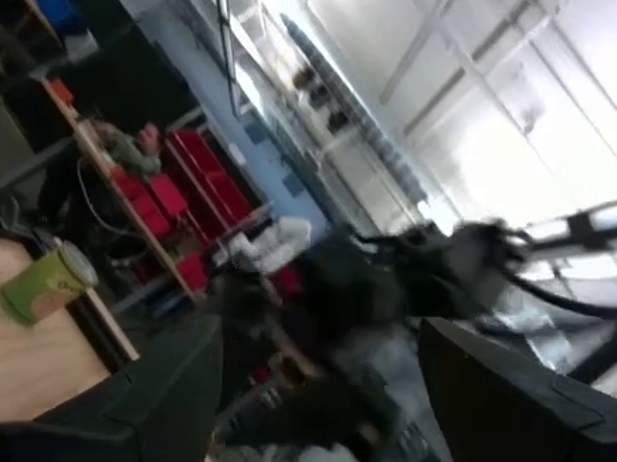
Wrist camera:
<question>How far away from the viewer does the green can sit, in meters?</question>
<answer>0.57</answer>
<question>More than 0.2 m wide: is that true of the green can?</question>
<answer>no</answer>
